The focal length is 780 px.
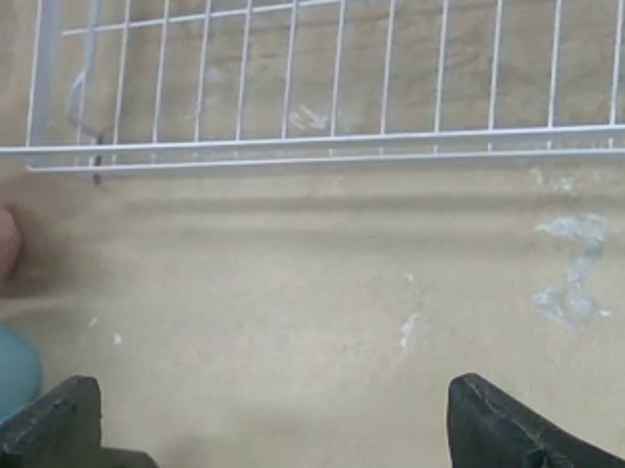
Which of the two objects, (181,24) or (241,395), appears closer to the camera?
(241,395)

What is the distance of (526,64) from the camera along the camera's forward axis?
41.4 centimetres

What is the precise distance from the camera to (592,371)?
38.3 centimetres

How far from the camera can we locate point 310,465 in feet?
1.415

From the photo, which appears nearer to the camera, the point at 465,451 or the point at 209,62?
the point at 465,451

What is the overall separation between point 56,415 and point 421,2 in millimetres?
369

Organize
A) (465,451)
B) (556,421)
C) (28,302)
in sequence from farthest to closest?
(28,302) → (556,421) → (465,451)

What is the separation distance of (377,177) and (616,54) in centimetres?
13.3

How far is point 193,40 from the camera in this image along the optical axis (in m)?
0.491

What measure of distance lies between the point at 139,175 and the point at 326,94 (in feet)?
0.432

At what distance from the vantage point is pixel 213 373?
460 mm

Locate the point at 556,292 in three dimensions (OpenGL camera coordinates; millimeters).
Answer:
(122, -30, -395)

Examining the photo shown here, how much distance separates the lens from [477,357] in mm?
405

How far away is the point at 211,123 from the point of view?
480mm

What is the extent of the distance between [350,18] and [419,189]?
107mm

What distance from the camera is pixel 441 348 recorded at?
0.412 meters

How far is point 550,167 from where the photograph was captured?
1.322ft

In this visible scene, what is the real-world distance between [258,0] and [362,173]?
126 mm

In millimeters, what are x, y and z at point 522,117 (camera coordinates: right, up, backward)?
(107, 59, -411)

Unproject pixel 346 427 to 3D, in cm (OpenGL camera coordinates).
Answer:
(1.8, -10.8, -42.6)

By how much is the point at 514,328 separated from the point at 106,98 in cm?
29.6

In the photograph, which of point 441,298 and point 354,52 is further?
point 354,52

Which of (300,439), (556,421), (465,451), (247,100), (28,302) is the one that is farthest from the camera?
(28,302)
